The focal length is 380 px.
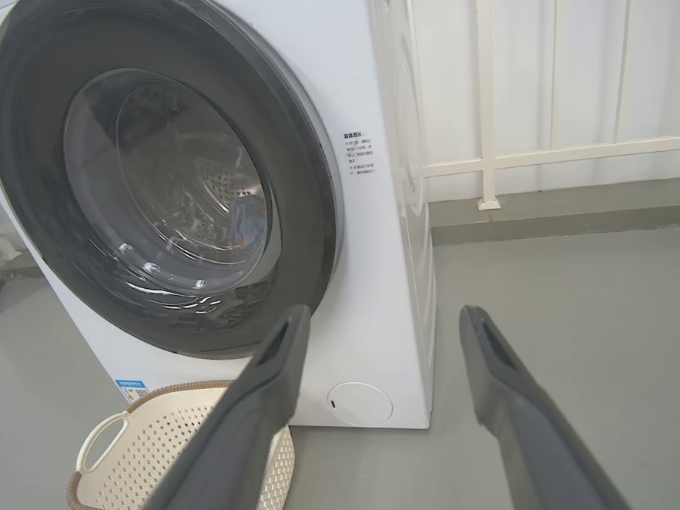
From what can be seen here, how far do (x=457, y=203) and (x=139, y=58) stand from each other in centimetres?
104.8

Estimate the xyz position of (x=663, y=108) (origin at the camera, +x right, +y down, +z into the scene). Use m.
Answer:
(0.937, -0.428, 1.001)

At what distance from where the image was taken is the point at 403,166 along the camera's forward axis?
456 mm

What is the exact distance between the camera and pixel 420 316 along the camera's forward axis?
0.51 metres

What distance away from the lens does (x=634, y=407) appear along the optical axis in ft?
1.79

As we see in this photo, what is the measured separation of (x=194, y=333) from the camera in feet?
1.76

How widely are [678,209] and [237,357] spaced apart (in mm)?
1248

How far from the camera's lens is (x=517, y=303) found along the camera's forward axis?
858 mm

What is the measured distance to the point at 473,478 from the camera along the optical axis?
0.51m

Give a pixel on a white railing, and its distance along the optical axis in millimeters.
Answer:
[614,148], 1057 millimeters

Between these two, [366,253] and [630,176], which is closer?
[366,253]

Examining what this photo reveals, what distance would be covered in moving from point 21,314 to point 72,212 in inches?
47.84

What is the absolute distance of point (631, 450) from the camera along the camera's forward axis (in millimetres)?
486

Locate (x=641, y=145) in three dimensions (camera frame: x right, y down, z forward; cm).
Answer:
(89.4, -32.5, 103.9)

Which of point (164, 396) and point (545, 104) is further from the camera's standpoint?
point (545, 104)

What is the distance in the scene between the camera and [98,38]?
0.40 meters

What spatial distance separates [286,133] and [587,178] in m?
1.19

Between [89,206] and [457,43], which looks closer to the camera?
[89,206]
